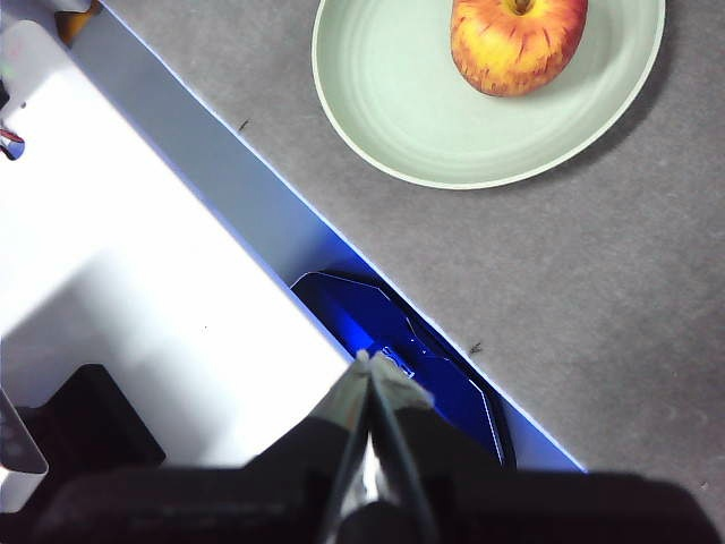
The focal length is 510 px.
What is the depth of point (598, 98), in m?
0.288
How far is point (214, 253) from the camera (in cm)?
34.3
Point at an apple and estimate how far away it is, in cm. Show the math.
Location: (512, 45)
Edge pixels: (451, 48), (576, 48)
Size in pixels = 576 - 451 = 125 px
True size: about 6.2 cm
Depth = focal length * true size / size in pixels = 510 * 6.2 / 125 = 25.3 cm
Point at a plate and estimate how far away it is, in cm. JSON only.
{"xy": [397, 99], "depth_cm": 32.7}
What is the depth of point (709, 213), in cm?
26.9
